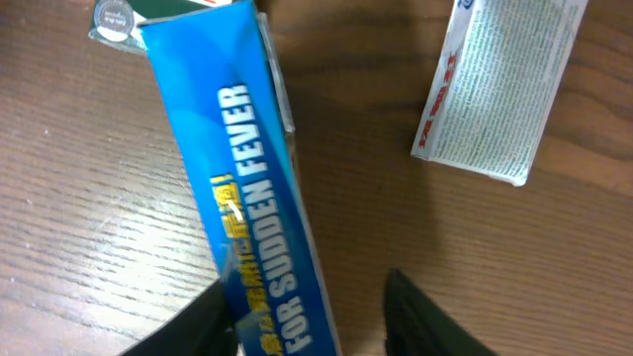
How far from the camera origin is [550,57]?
136mm

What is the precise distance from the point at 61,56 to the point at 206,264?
0.431 feet

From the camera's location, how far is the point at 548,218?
0.576ft

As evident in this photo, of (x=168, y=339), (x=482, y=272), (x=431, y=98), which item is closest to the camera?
(x=168, y=339)

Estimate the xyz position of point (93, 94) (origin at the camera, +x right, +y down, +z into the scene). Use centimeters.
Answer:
(-11.5, -4.3, 16.6)

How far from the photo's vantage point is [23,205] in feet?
0.570

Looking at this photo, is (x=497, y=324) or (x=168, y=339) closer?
(x=168, y=339)

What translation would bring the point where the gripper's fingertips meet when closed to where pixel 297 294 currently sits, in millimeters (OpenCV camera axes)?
(-4, -8, -22)

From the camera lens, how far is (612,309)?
183mm

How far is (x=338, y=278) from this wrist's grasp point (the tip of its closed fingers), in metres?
0.089

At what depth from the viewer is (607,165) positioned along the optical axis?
172 millimetres

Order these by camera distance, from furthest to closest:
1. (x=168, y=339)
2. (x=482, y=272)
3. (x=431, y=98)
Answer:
(x=482, y=272) > (x=431, y=98) > (x=168, y=339)

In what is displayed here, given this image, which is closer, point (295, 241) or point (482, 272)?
point (295, 241)

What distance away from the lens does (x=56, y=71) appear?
164 mm

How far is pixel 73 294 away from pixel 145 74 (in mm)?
130

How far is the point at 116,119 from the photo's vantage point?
167mm

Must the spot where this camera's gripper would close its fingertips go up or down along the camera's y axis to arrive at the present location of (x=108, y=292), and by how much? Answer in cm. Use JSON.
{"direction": "down", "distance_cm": 3.1}

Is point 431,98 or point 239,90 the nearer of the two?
point 239,90

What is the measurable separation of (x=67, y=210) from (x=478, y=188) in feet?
0.735

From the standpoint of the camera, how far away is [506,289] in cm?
18.1

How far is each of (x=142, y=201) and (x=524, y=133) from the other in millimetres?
191

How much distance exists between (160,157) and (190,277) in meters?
0.068

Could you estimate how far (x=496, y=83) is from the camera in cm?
13.7

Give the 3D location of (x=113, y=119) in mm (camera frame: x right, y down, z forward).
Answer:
(-105, -30, 167)

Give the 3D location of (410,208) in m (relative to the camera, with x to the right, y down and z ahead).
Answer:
(0.053, 0.017, 0.174)

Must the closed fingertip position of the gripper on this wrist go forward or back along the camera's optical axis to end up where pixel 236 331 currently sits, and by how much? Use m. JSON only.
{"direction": "back", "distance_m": 0.021}
